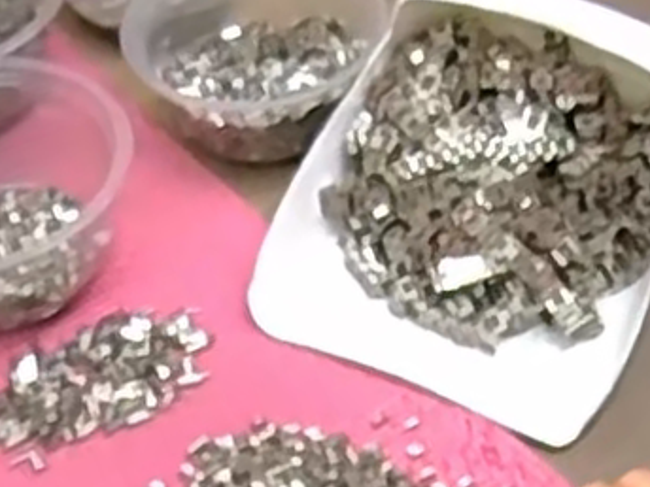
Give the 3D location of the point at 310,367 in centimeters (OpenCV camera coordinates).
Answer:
(-0.5, 4.9, 49.8)

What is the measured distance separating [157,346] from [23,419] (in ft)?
0.183

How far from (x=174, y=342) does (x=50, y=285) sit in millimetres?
52

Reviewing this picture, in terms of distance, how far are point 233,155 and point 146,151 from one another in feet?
0.132

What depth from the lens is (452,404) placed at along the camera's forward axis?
1.588ft

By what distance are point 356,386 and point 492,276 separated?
71mm

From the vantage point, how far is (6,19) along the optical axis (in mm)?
549

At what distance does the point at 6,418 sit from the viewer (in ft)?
1.584

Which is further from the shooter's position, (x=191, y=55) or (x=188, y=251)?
(x=191, y=55)

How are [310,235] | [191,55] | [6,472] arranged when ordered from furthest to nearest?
[191,55] → [310,235] → [6,472]

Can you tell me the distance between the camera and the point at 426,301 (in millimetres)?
508

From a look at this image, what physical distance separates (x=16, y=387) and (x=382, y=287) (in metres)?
0.145

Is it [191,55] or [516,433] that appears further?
[191,55]

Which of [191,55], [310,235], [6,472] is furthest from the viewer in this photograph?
[191,55]

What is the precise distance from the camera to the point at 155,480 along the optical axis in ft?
1.524

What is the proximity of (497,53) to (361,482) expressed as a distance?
20.5cm

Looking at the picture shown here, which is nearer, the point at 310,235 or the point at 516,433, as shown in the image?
the point at 516,433

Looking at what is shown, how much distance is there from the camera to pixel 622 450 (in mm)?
480

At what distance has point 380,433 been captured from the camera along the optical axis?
475 millimetres

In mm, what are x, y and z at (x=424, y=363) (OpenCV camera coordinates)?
(40, 48, 497)

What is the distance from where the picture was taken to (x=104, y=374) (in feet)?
1.616

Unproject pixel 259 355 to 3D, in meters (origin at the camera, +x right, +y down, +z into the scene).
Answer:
(-0.025, 0.044, 0.500)

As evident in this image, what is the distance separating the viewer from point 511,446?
1.540 feet
